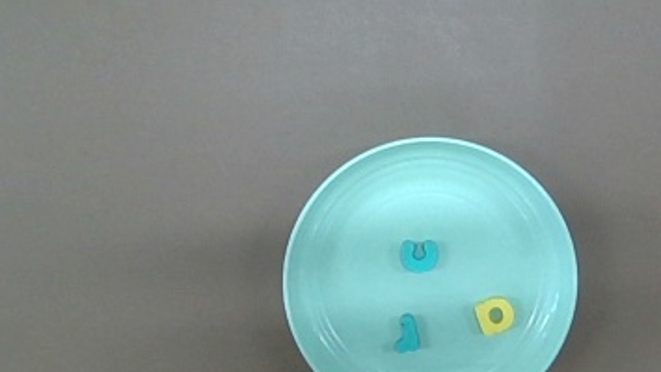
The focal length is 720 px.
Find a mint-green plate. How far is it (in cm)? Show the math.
Position in the image: (455, 194)
Opposite edges: (283, 281), (576, 281)
Size in the image = 576 - 283 = 293 px
Real size ≈ 19.6 cm
Distance = focal length · real size / size in the image = 720 · 19.6 / 293 = 48.2 cm
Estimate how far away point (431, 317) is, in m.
0.506
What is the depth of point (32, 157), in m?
0.503
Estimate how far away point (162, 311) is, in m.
0.511
